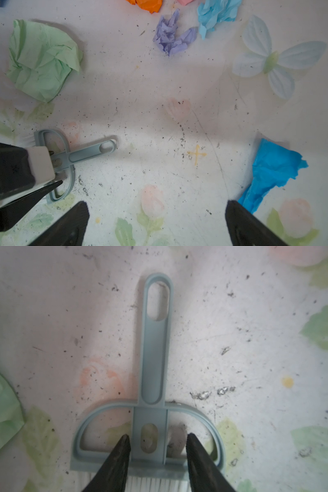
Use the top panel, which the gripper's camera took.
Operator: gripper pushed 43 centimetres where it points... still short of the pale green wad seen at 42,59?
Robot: no
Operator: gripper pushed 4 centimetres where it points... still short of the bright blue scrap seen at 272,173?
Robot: yes
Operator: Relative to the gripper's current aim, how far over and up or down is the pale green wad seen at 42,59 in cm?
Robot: left 17.1 centimetres / up 7.7 centimetres
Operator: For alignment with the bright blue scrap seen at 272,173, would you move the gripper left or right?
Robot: right
